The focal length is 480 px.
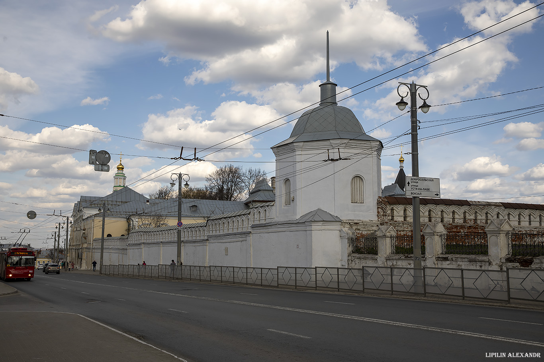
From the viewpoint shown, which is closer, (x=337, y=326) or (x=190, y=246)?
(x=337, y=326)

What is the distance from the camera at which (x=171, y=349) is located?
30.1 ft

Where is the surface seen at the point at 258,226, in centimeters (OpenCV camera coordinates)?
(-87, 297, 3130)

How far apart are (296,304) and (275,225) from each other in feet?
45.7

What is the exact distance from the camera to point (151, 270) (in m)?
40.7

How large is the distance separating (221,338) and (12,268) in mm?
34900

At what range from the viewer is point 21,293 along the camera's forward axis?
25.2 metres

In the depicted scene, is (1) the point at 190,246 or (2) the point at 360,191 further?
(1) the point at 190,246

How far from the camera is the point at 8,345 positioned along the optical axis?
952 centimetres

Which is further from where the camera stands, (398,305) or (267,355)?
(398,305)

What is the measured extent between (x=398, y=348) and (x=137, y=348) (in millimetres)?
4784

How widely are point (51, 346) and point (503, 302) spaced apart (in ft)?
43.2

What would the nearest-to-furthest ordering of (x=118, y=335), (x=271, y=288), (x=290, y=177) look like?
(x=118, y=335) → (x=271, y=288) → (x=290, y=177)

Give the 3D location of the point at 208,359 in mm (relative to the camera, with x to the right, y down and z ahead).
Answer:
(-1086, 3083, 8227)

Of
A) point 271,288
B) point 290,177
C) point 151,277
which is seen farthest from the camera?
point 151,277

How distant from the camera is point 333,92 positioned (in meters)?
33.3

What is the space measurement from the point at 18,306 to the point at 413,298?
14.9 m

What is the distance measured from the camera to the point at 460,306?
15.1 meters

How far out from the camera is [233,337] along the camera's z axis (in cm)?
1006

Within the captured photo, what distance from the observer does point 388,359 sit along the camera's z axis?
7641 mm

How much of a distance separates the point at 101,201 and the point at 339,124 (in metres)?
56.5

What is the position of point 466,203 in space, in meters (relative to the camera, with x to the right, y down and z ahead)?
(11.97, 1.40, 29.48)

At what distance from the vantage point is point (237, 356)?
329 inches
